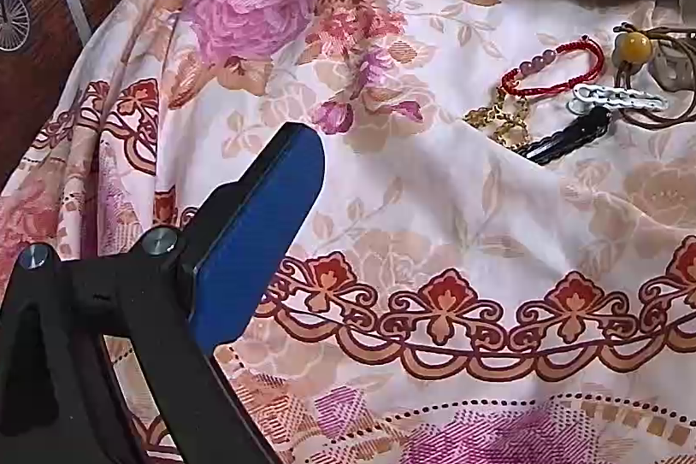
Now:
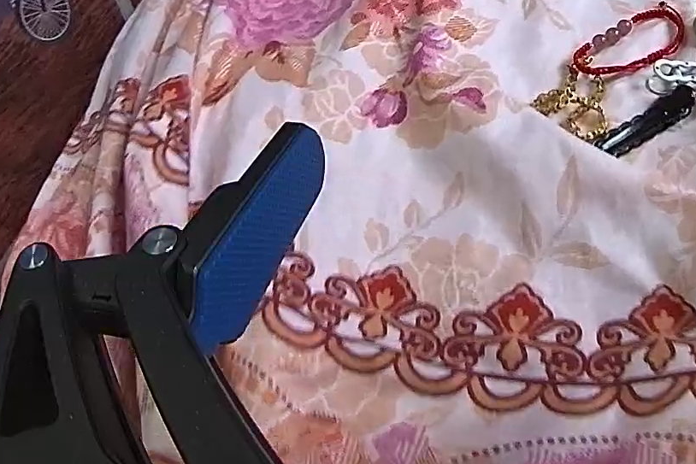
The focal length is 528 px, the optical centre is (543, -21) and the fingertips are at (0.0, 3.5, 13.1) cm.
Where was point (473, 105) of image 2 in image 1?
[411, 116]
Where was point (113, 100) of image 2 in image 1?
[84, 99]
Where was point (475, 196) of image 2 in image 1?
[412, 195]
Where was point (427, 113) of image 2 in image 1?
[372, 122]
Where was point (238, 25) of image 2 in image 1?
[202, 40]
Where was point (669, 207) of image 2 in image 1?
[581, 205]
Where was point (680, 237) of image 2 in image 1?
[591, 231]
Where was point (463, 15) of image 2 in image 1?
[405, 41]
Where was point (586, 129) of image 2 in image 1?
[511, 142]
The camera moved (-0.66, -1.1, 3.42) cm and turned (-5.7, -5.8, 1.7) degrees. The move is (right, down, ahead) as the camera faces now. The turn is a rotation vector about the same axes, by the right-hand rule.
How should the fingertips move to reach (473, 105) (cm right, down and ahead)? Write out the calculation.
Same point in image 1: (411, 116)
Lens distortion: too large to triangulate
Depth by eye ≈ 22.1 cm
Right of the camera = (x - centre x) × depth / focal length = (473 - 543) × 22.1 / 528 = -2.9 cm
Down from the camera = (y - centre y) × depth / focal length = (105 - (-21)) × 22.1 / 528 = 5.3 cm
Offset = (right, down, depth) - fingertips = (-2.9, 5.3, 22.1) - (0.0, 3.5, 13.1) = (-2.9, 1.8, 9.0) cm
Between the fingers? no
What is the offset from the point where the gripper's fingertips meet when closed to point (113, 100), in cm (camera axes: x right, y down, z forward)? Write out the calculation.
Same point in image 1: (84, 99)
Lens distortion: too large to triangulate
Depth by eye ≈ 20.8 cm
Right of the camera ≈ -23.2 cm
Down from the camera ≈ 6.5 cm
Offset = (right, down, depth) - fingertips = (-23.2, 6.5, 20.8) - (0.0, 3.5, 13.1) = (-23.2, 3.0, 7.7) cm
Between the fingers? no
